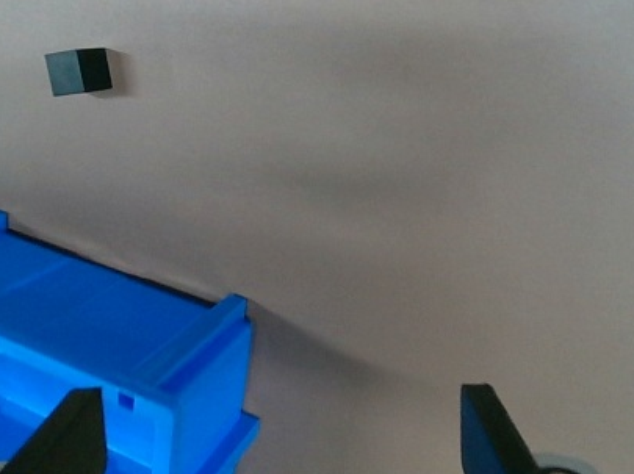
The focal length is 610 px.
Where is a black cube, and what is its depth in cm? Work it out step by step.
Position in the image: (79, 71)
Opposite edges: (48, 76), (110, 67)
Apparent span = √((110 − 48)² + (76 − 67)²) = 63 px
Actual span ≈ 5.0 cm
Depth = focal length × actual span / apparent span = 610 × 5.0 / 63 = 48.4 cm
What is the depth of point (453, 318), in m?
0.454
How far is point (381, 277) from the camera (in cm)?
46.8
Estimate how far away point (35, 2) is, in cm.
53.1
